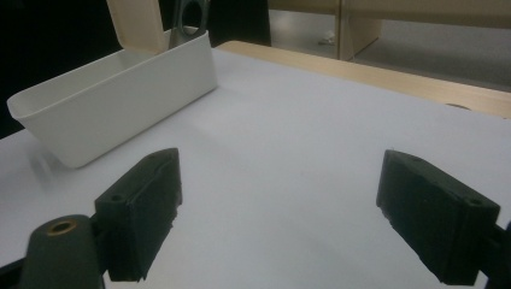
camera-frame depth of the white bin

323 mm

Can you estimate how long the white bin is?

257 mm

